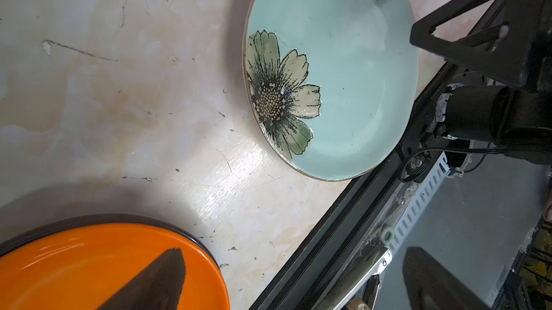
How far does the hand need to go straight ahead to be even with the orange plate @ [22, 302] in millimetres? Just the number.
16

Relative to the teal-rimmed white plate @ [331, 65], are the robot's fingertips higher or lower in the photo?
lower

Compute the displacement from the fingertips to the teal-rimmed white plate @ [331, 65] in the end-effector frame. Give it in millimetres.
42 right, then 38 up, then 170 forward

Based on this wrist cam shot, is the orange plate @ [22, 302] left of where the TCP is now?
yes

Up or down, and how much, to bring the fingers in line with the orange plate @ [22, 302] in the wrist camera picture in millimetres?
48 down

